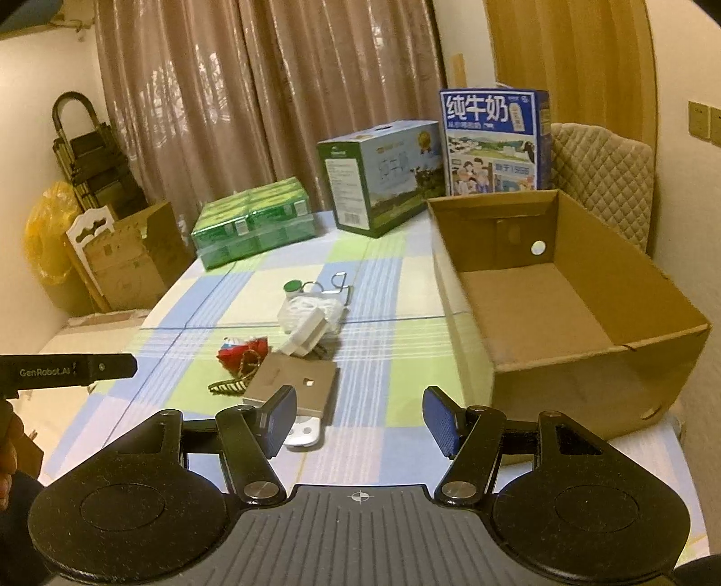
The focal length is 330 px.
Compute the depth of the cardboard box near 563,316 in camera coordinates. A rough figure will do. Answer in a sentence.
Answer:
The picture puts the cardboard box near 563,316 at a depth of 393 mm.
From the camera, how far is the spot at pixel 591,123? A rough figure will do. Answer in a sentence.
Answer:
From the lens, the spot at pixel 591,123 is about 593 mm away.
Depth estimate for the spot at pixel 197,144, please. A rough figure will do. Answer in a sentence.
Answer:
The z-distance from the camera to the spot at pixel 197,144 is 1501 mm.
